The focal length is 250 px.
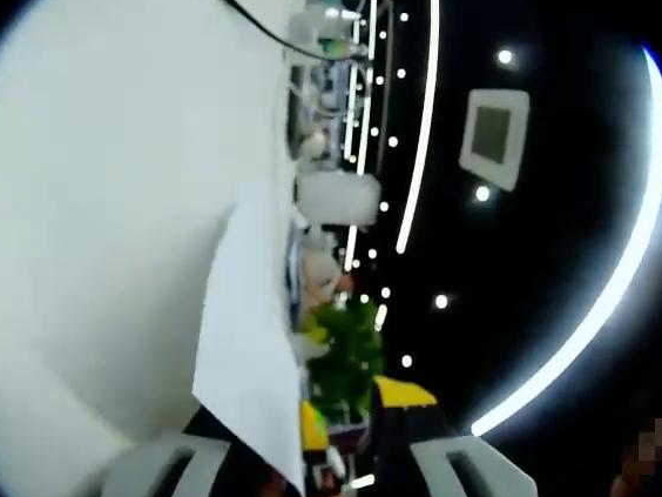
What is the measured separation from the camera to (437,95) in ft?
10.14

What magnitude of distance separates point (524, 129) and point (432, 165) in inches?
78.51

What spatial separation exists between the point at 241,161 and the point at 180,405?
0.16 metres

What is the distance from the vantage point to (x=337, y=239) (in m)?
5.79

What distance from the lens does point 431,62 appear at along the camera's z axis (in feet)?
9.42

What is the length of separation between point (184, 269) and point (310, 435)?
173mm

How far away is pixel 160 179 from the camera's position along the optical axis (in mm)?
67

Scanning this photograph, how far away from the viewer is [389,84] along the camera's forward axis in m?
4.38

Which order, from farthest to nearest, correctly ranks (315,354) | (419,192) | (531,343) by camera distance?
(419,192), (531,343), (315,354)

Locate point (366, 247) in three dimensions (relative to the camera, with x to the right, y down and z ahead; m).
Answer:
(0.827, -0.030, 5.803)

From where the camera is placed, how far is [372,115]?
5023 millimetres

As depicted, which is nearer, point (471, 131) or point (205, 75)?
point (205, 75)

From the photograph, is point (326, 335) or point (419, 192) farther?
point (419, 192)

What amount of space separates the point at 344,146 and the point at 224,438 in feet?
19.16

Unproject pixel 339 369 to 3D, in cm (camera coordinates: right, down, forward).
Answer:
(2.0, 27.2, 52.3)

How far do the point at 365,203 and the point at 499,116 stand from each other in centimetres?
379.2

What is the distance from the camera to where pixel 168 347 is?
7.0 cm

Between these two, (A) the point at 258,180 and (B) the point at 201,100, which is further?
(A) the point at 258,180

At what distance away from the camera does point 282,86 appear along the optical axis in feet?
1.13

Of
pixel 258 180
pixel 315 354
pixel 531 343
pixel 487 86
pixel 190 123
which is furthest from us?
pixel 487 86

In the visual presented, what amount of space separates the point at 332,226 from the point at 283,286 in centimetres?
515.6

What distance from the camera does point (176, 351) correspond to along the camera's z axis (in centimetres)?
7.6

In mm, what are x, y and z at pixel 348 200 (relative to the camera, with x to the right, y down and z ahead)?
(366, -1043, 5385)
